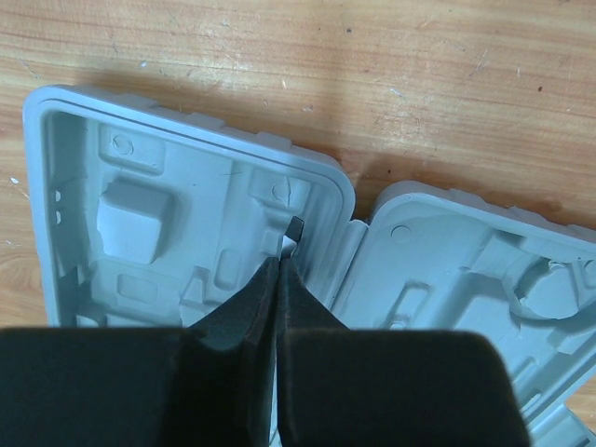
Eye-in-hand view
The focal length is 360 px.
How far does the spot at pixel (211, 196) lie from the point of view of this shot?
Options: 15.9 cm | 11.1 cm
15.9 cm
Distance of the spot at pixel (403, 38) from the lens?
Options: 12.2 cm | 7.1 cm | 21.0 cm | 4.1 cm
12.2 cm
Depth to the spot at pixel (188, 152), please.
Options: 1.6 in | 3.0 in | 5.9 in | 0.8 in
5.9 in
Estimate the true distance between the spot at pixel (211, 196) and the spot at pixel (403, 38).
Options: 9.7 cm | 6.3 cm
9.7 cm
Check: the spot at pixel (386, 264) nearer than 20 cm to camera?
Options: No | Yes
Yes
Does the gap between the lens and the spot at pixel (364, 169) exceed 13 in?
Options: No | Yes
No
